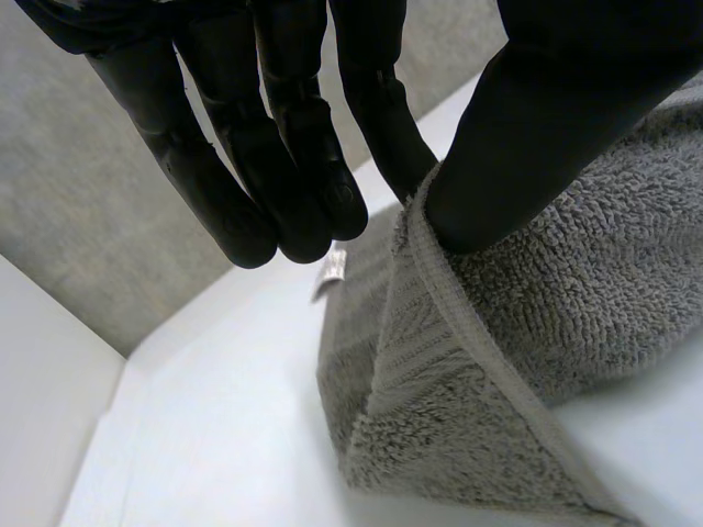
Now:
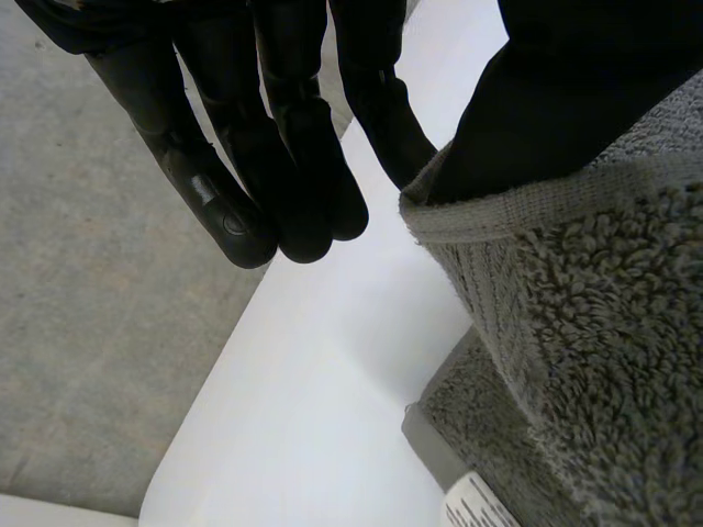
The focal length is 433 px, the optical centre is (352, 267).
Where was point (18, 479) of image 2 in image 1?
[57, 288]
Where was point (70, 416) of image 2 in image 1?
[112, 257]
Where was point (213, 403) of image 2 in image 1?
[222, 290]
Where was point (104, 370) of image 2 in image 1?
[151, 233]
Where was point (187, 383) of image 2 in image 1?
[206, 273]
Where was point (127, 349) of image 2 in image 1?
[174, 225]
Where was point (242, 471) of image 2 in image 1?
[231, 328]
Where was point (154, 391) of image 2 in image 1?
[179, 267]
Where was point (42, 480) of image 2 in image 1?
[73, 296]
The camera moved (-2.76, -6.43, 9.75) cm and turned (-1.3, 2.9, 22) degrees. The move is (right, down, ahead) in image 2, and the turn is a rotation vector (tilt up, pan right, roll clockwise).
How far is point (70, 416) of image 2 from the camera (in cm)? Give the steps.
In image 1: (112, 257)
Lens distortion: small
Without the rotation = (112, 257) rotated by (1.3, -2.9, -22) degrees = (96, 344)
Disparity in y = 344 − 416 = -72 px
Pixels from centre = 344 − 267 = 77 px
Depth = (focal length × move down − pixels from centre × move ahead) / disparity = (433 × (-6.43) − 77 × 9.75) / (-72) = (-2784.19 − 750.75) / (-72) = -3534.94 / (-72) = 49.1 cm
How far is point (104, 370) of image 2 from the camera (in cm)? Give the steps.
In image 1: (151, 233)
Lens distortion: small
Without the rotation = (151, 233) rotated by (1.3, -2.9, -22) degrees = (124, 306)
Disparity in y = 306 − 370 = -64 px
Pixels from centre = 306 − 267 = 39 px
Depth = (focal length × move down − pixels from centre × move ahead) / disparity = (433 × (-6.43) − 39 × 9.75) / (-64) = (-2784.19 − 380.25) / (-64) = -3164.44 / (-64) = 49.4 cm
